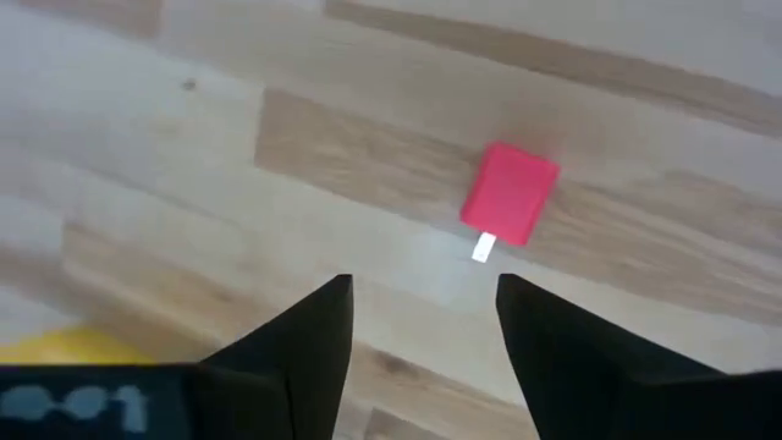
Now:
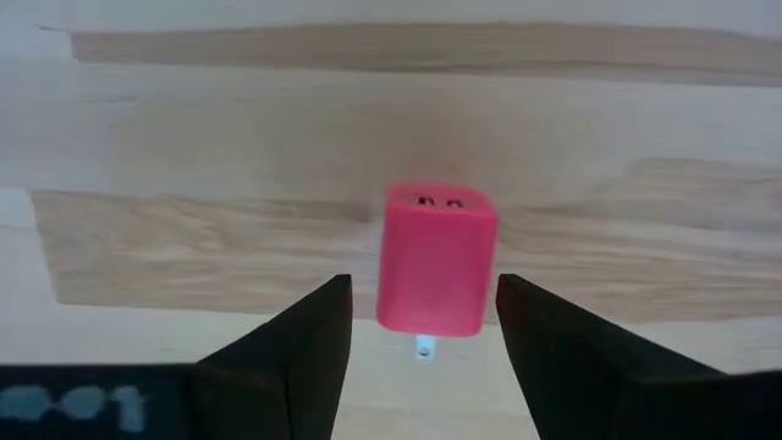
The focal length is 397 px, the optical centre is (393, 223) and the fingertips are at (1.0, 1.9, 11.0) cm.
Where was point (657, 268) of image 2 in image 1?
[667, 256]
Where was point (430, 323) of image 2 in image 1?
[494, 229]
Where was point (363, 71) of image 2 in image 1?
[502, 63]
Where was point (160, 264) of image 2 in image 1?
[324, 156]
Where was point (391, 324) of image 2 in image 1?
[468, 221]
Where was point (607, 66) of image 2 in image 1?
[667, 97]
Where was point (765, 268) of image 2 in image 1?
[755, 281]
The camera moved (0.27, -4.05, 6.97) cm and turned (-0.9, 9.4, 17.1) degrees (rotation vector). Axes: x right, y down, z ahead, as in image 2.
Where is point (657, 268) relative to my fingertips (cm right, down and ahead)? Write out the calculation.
Same point in image 1: (667, 256)
Lens distortion: small
With the camera's turn undone = (667, 256) rotated by (0.9, -9.4, -17.1) degrees = (578, 182)
Disparity in y = 182 - 268 = -86 px
Pixels from centre = 182 - 223 = -41 px
Depth = (focal length * move down - pixels from centre * move ahead) / disparity = (397 * (-4.05) - (-41) * 6.97) / (-86) = (-1607.85 - (-285.77)) / (-86) = -1322.08 / (-86) = 15.4 cm
Right of the camera = (x - centre x) * depth / focal length = (657 - 393) * 15.4 / 397 = 10.2 cm
Down from the camera = (y - centre y) * depth / focal length = (268 - 223) * 15.4 / 397 = 1.7 cm
Offset = (right, down, depth) - fingertips = (10.2, 1.7, 15.4) - (1.0, 1.9, 11.0) = (9.2, -0.2, 4.4) cm
Between the fingers? no
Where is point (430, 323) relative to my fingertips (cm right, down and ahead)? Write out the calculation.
Same point in image 1: (494, 229)
Lens distortion: small
With the camera's turn undone = (494, 229) rotated by (0.9, -9.4, -17.1) degrees = (424, 203)
Disparity in y = 203 - 323 = -120 px
Pixels from centre = 203 - 223 = -20 px
Depth = (focal length * move down - pixels from centre * move ahead) / disparity = (397 * (-4.05) - (-20) * 6.97) / (-120) = (-1607.85 - (-139.4)) / (-120) = -1468.45 / (-120) = 12.2 cm
Right of the camera = (x - centre x) * depth / focal length = (430 - 393) * 12.2 / 397 = 1.1 cm
Down from the camera = (y - centre y) * depth / focal length = (323 - 223) * 12.2 / 397 = 3.1 cm
Offset = (right, down, depth) - fingertips = (1.1, 3.1, 12.2) - (1.0, 1.9, 11.0) = (0.1, 1.2, 1.2) cm
Between the fingers? maybe
